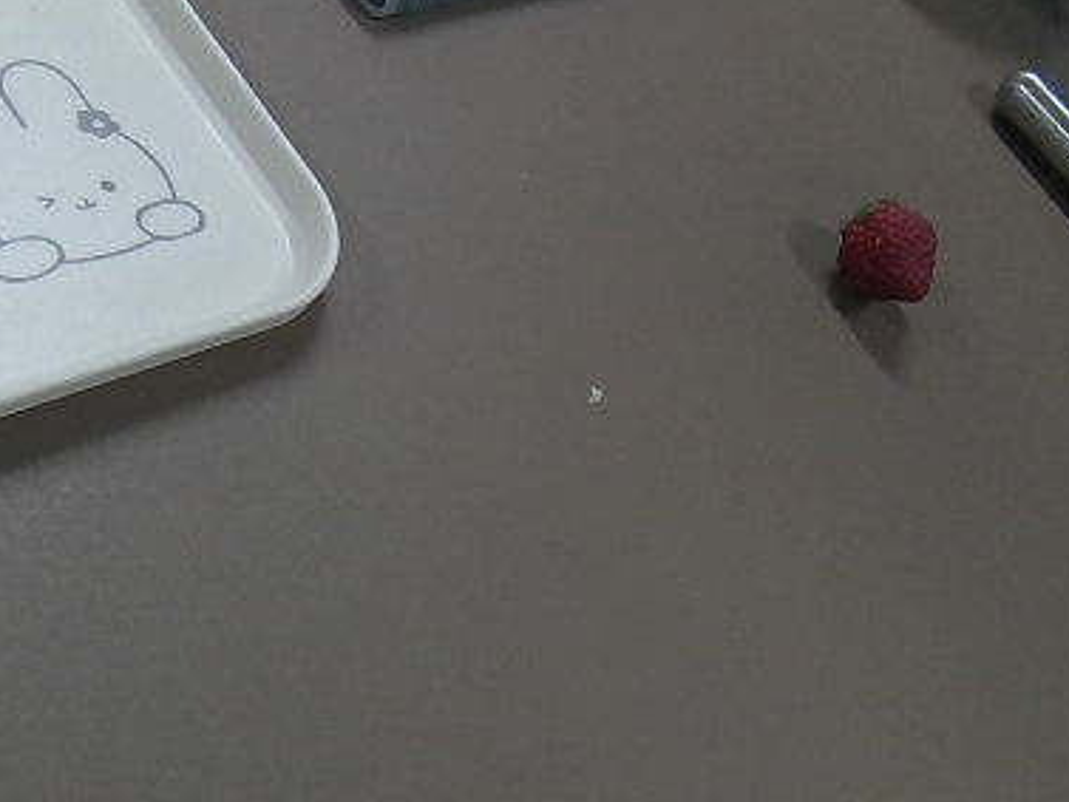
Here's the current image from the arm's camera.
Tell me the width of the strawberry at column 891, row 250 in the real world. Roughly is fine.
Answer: It measures about 3 centimetres.
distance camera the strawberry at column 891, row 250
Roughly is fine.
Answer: Maybe 42 centimetres.
